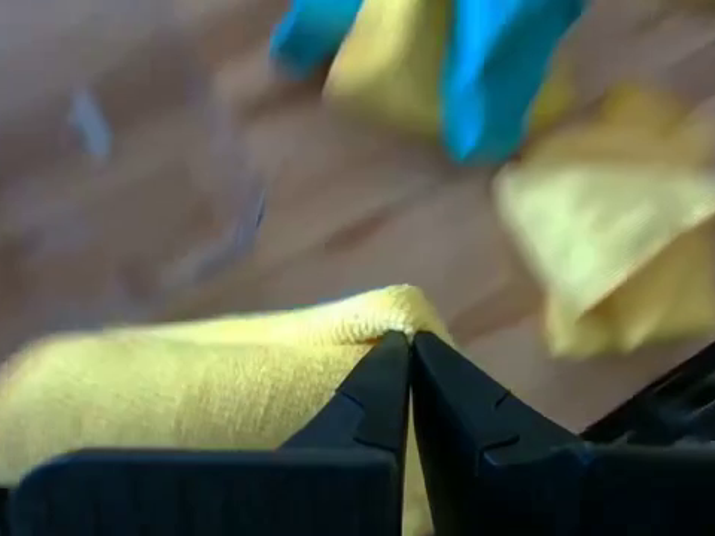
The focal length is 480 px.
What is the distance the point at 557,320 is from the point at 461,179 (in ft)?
0.413

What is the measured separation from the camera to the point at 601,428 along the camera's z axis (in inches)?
14.95

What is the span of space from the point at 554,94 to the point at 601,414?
0.821ft

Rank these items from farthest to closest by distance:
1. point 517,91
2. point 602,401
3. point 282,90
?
1. point 602,401
2. point 282,90
3. point 517,91

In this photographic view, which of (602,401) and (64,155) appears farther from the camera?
(602,401)

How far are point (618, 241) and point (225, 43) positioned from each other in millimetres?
292

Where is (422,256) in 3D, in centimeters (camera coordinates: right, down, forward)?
(4.8, -0.8, 35.5)

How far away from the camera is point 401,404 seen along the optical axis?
0.230ft

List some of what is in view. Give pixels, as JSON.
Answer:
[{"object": "yellow towel", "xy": [388, 304]}]

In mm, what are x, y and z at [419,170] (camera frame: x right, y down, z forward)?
(46, -72, 355)

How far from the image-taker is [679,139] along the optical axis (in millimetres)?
358

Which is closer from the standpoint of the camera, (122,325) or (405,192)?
(122,325)

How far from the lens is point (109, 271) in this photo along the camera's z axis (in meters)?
0.316

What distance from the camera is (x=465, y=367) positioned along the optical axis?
0.278 ft

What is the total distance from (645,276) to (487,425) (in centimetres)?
34.8

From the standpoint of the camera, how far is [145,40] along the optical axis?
0.321 m

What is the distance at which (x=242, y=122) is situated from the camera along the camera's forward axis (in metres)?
0.332

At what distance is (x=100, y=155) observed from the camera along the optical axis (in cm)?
31.5
